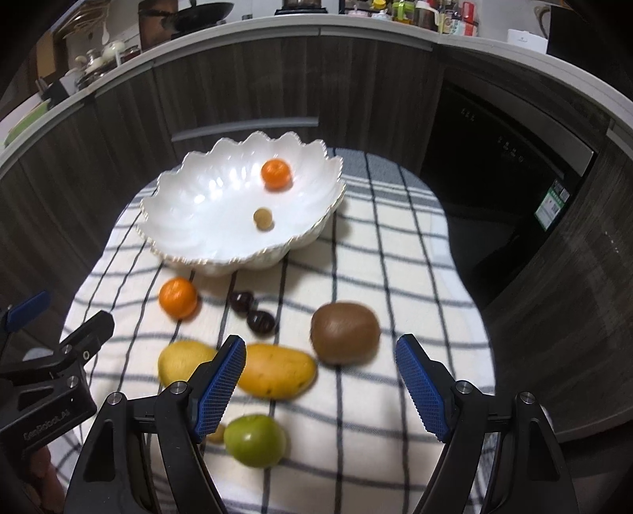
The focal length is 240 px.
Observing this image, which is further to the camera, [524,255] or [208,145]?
[208,145]

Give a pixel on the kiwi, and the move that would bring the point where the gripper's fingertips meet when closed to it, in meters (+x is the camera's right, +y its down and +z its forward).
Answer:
[345,332], offset (0.019, 0.013, 0.065)

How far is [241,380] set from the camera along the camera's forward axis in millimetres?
181

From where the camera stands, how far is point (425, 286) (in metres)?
0.274

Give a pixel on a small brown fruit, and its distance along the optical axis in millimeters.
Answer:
(263, 218), 305 millimeters

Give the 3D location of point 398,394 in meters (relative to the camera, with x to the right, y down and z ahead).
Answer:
(0.073, 0.115, 0.202)

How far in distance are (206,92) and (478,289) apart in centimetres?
106.0

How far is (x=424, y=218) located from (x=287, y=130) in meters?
0.656

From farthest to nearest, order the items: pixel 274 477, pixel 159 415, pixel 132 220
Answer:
pixel 132 220
pixel 274 477
pixel 159 415

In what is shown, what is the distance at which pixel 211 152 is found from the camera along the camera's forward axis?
35.7 cm

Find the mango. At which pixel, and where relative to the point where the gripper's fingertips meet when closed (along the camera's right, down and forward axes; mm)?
(277, 370), offset (-36, 43, 56)

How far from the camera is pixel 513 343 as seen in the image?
0.362m

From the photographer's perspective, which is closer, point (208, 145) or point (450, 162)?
point (450, 162)

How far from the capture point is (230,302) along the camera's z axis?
242 mm

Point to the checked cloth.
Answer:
[396, 277]

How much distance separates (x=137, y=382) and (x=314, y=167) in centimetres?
37.4

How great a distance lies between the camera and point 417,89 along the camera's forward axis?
0.602 meters

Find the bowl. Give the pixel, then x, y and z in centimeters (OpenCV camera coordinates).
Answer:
(190,222), at (-19.6, -7.6, 32.6)

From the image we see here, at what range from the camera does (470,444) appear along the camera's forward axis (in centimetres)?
4.5

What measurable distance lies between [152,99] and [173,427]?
1.051 meters

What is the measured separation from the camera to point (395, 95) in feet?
2.081

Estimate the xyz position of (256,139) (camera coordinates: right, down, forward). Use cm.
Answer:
(-11.2, -23.1, 37.1)
